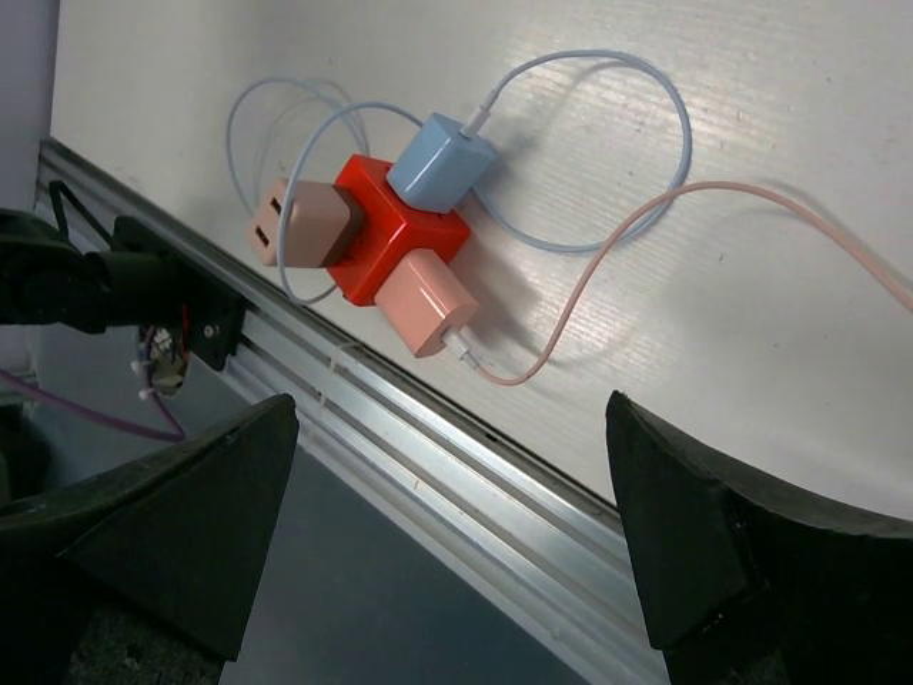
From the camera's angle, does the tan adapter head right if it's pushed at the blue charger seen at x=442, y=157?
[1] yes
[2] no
1
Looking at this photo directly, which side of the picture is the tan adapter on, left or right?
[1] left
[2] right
1
